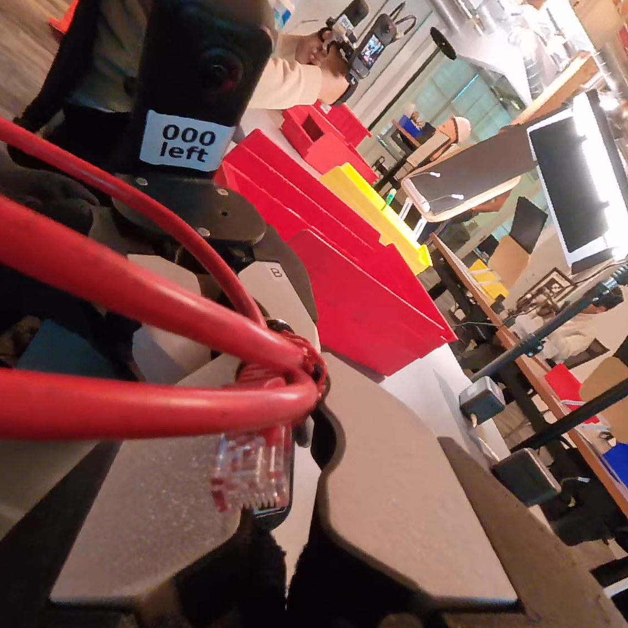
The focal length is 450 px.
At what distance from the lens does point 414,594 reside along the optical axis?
0.195 ft

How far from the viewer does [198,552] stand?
63mm

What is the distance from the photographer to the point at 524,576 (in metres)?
0.06

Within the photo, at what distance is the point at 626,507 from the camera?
5.008 ft

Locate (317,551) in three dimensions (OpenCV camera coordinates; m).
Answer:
(0.000, 0.042, 0.073)

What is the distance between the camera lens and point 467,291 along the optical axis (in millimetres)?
3018

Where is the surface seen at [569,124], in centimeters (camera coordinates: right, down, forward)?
(43.7, -30.9, 87.8)

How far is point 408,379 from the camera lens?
0.69 m

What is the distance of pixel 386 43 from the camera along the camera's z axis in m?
1.88

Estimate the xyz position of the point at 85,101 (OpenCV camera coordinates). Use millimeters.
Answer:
(-483, -423, 994)

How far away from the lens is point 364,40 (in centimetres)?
174.8

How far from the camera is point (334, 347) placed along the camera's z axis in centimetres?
54.1
